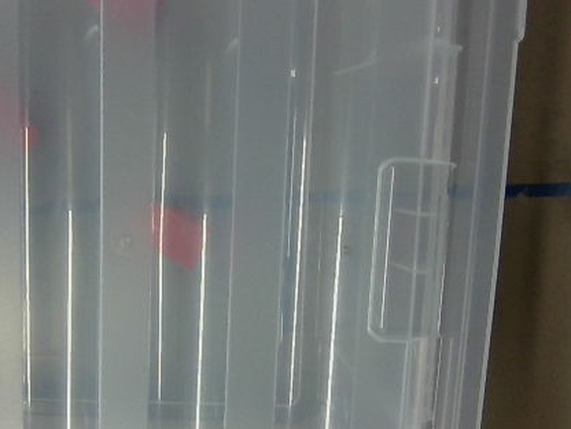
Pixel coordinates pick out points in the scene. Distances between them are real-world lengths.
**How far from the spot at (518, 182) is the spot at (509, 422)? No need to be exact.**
19 centimeters

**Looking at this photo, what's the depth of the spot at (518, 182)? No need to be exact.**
49 centimeters

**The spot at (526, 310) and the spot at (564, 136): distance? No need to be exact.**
13 centimeters

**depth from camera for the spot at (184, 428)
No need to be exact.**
32 centimeters

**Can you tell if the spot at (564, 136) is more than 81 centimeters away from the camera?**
no

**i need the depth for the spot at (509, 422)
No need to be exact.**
51 centimeters

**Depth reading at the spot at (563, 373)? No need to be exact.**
51 centimeters

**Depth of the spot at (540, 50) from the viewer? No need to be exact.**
48 centimeters

